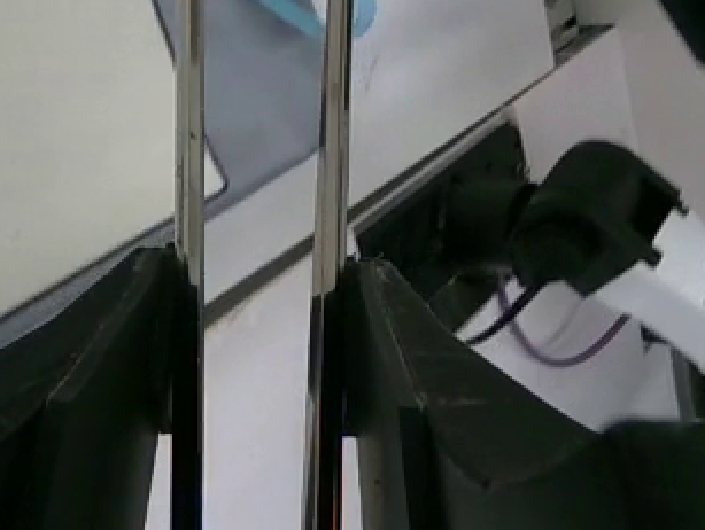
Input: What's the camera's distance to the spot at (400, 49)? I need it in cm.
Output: 59.6 cm
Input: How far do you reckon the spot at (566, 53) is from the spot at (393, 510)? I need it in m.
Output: 0.743 m
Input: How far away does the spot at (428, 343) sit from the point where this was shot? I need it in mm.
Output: 105 mm
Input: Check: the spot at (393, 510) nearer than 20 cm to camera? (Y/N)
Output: Y
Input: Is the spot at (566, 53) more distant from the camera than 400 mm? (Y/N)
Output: Y
